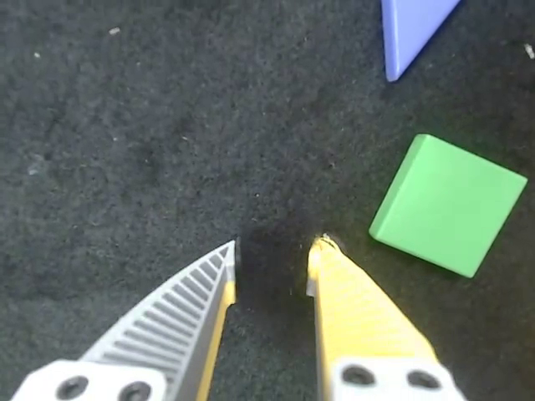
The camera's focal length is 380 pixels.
Q1. Tell me how wide the green square is.
A) 2.0 cm
B) 2.8 cm
C) 3.9 cm
A1. C

Q2. Need depth of the green square from the camera.
A) 25.2 cm
B) 6.5 cm
C) 12.8 cm
A2. C

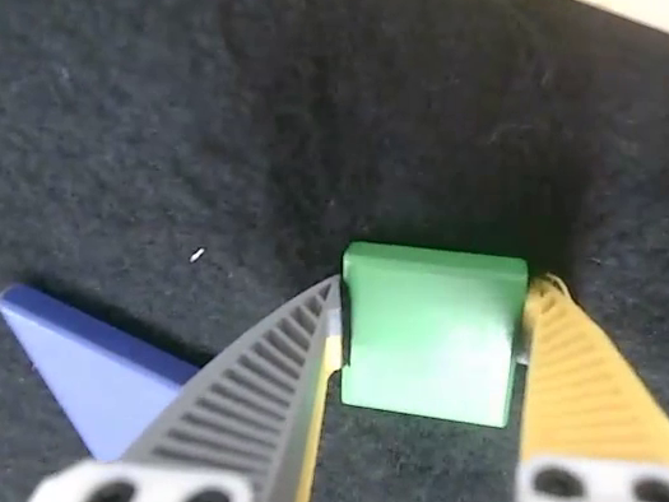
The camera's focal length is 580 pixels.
Q3. Need depth of the green square from the camera.
A) 58.6 cm
B) 12.8 cm
C) 27.4 cm
A3. B

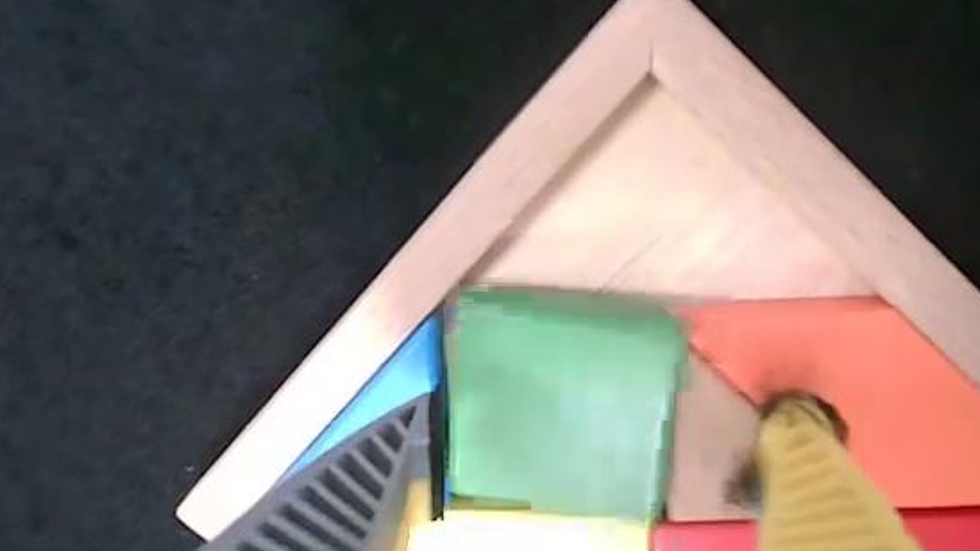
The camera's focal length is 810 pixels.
Q4. Need depth of the green square from the camera.
A) 12.8 cm
B) 25.1 cm
A4. A

